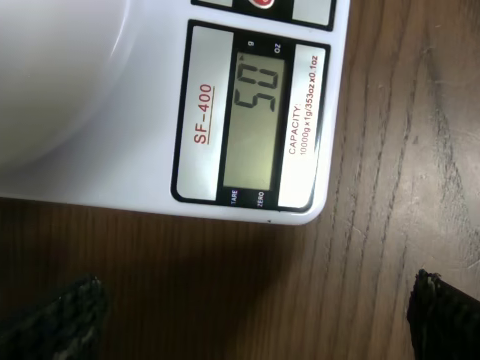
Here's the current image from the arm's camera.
tool tip to the scale @ (140, 105), distance please
A rough figure will do. Use a full sentence.
Measured from the fingertips, the scale @ (140, 105) is 8 cm away.

